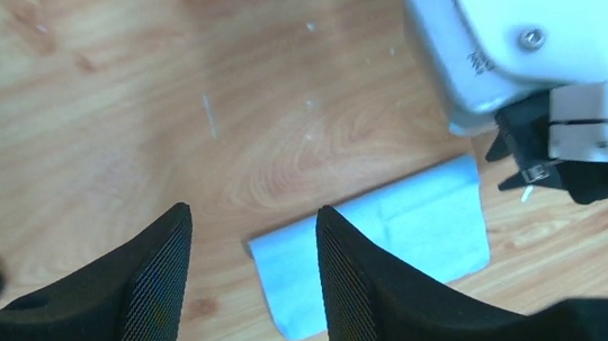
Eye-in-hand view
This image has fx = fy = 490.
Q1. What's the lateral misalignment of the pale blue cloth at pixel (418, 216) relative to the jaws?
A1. 94 mm right

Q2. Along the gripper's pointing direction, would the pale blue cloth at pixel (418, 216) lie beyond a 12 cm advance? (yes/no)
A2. no

